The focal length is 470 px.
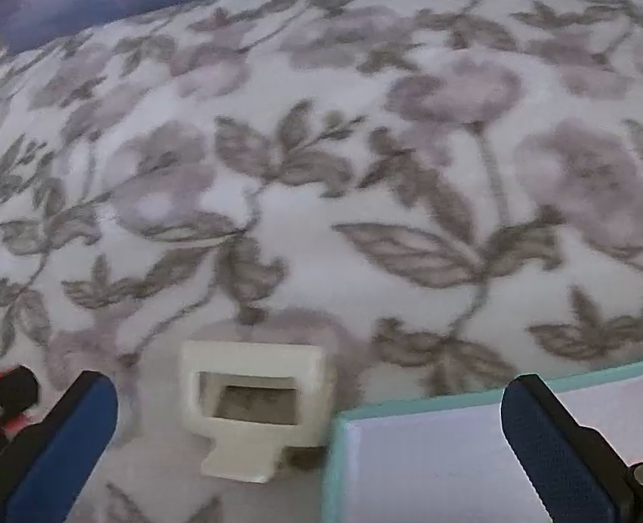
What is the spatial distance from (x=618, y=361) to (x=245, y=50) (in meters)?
0.258

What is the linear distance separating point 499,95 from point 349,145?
82mm

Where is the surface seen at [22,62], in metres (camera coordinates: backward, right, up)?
(-0.326, -0.269, 0.177)

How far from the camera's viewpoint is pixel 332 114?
22.6cm

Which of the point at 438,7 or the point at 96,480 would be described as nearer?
the point at 96,480

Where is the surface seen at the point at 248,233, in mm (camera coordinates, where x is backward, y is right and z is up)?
(-204, -32, 12)

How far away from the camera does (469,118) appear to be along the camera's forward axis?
0.209 metres

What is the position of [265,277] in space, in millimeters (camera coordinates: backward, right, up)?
(-193, -23, -7)

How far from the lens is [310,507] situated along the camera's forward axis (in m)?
0.153

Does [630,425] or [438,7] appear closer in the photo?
[630,425]

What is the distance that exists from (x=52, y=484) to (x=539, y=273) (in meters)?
0.176

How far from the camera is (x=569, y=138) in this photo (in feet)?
0.640

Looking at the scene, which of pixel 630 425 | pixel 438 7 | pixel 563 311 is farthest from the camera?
pixel 438 7

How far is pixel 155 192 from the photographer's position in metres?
0.225

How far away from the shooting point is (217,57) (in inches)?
10.31

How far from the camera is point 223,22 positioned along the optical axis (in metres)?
0.279

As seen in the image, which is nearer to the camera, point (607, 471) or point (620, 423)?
point (607, 471)

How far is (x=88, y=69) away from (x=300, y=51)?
0.544 feet

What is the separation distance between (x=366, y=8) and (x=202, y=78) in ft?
0.364

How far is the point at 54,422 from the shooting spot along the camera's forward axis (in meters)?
0.081

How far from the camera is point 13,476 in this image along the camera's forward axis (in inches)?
2.49

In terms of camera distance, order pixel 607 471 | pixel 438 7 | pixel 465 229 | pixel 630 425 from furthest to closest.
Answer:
pixel 438 7
pixel 465 229
pixel 630 425
pixel 607 471

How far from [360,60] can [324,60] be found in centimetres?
2.1
